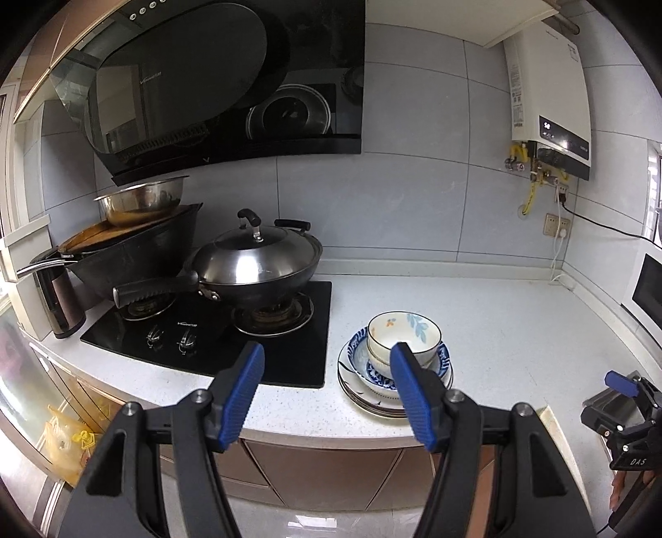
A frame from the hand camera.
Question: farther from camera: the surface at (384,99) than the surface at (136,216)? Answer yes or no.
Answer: Yes

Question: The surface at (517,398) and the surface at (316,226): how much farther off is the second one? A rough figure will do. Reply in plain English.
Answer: Something like 41 centimeters.

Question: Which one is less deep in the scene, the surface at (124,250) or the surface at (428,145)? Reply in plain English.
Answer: The nearer one is the surface at (124,250).

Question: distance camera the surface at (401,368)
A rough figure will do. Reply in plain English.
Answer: Looks like 10 centimeters.

